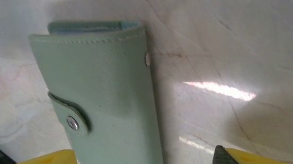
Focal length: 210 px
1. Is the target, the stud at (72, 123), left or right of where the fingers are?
left
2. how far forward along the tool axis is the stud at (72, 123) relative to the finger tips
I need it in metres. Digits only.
0.031
